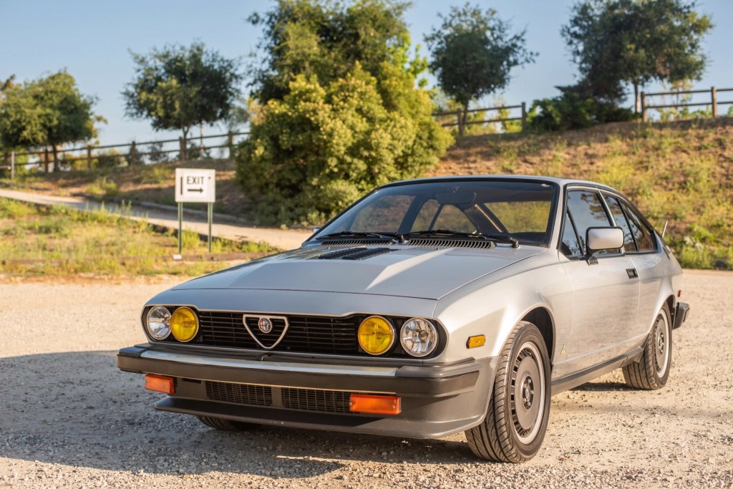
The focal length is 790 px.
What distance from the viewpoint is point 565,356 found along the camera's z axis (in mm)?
4410

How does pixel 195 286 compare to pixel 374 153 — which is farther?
pixel 374 153

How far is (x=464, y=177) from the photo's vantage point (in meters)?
5.19

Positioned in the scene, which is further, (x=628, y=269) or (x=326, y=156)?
(x=326, y=156)

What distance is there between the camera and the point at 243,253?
641 inches

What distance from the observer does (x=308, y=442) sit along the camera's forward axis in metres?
4.43

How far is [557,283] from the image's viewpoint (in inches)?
169

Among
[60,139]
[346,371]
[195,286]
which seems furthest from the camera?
[60,139]

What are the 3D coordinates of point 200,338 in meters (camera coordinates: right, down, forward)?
(-0.83, 0.47, 3.94)

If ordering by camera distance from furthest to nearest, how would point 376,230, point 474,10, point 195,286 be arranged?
1. point 474,10
2. point 376,230
3. point 195,286

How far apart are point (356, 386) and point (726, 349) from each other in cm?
544

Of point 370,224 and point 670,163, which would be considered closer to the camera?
point 370,224

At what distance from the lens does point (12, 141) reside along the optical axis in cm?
4291

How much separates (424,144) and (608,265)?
21654 mm

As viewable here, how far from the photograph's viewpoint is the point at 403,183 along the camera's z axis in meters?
5.43

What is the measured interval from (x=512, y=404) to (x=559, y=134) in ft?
96.5

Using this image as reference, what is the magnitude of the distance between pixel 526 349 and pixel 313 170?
70.3 feet

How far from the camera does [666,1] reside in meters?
32.4

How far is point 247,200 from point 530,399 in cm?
2638

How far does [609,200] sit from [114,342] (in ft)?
16.2

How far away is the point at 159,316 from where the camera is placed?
4102mm

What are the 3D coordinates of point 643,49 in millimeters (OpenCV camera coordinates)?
(11100, -7791, 31578)

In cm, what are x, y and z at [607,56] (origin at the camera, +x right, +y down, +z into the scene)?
(982, -765, 3219)
